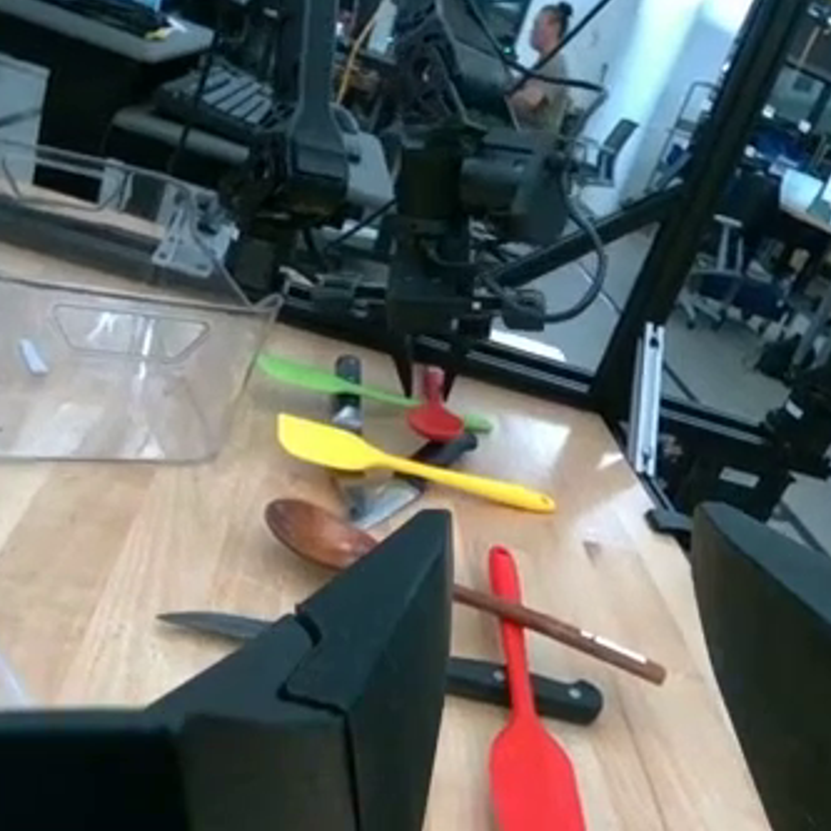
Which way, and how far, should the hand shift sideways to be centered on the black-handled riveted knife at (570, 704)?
right: 1.1 in
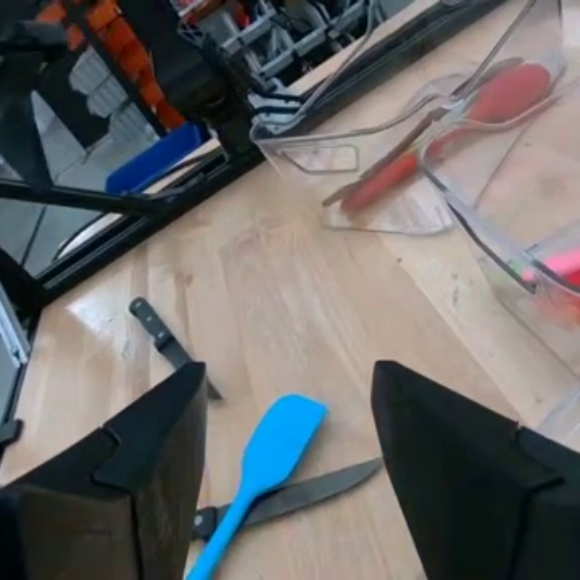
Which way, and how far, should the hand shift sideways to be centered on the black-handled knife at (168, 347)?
left: 2.9 in
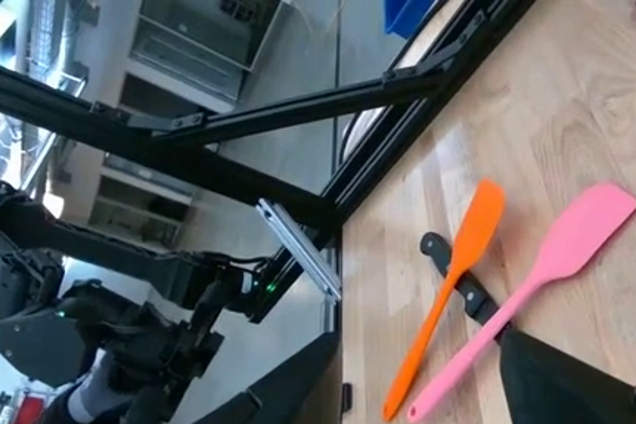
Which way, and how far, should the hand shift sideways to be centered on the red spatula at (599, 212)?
right: 4.7 in
